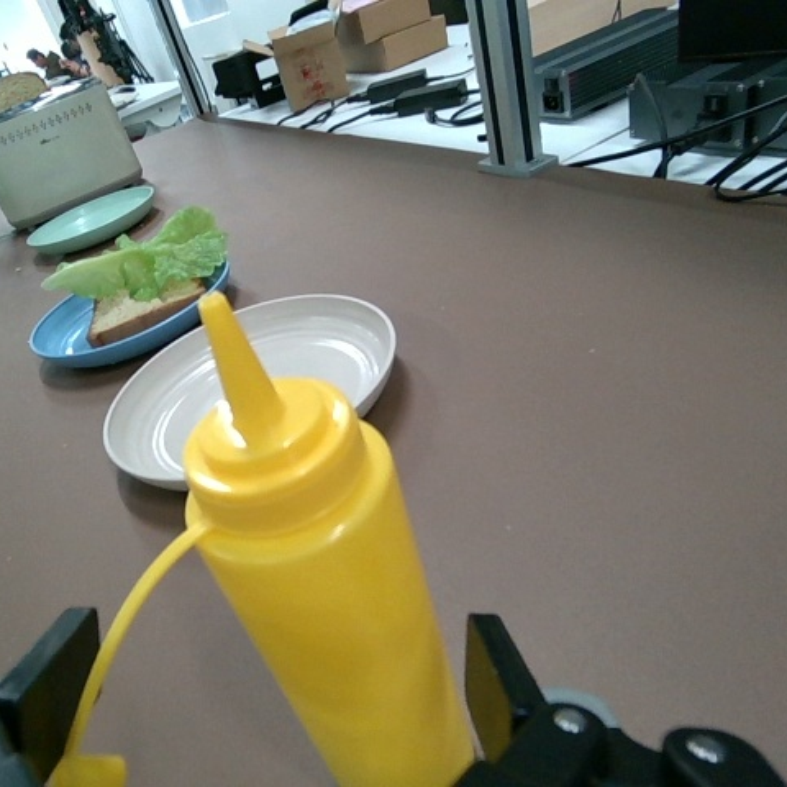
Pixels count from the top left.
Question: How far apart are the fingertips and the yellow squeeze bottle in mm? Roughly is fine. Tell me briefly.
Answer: Right now, the yellow squeeze bottle is 44mm from the gripper tips.

